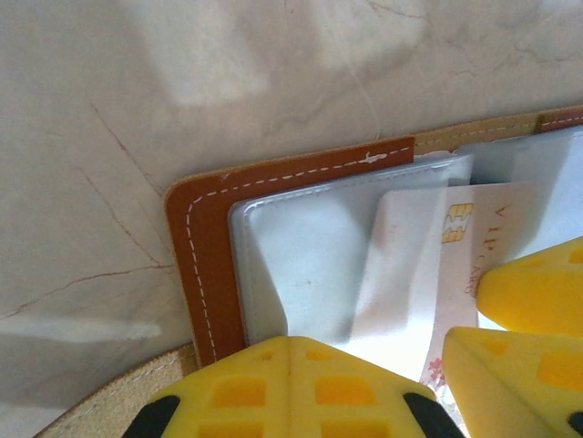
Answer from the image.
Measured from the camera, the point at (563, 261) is 4 inches away.
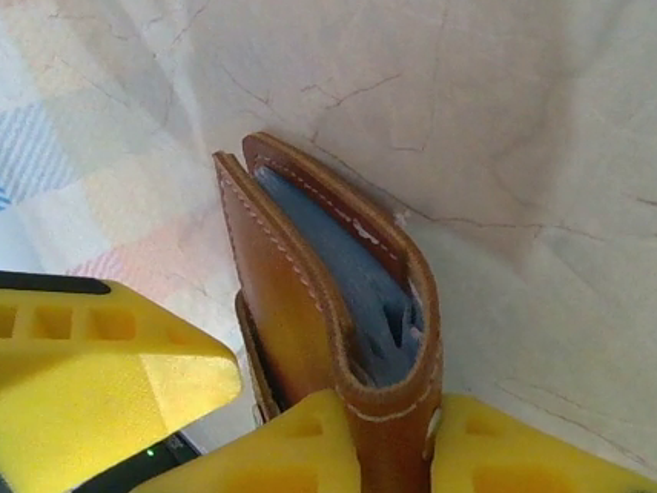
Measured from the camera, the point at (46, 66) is 10 inches away.
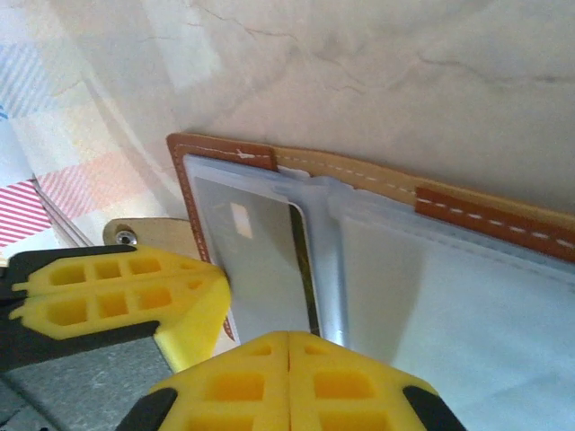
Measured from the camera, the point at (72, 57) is 7 inches away.
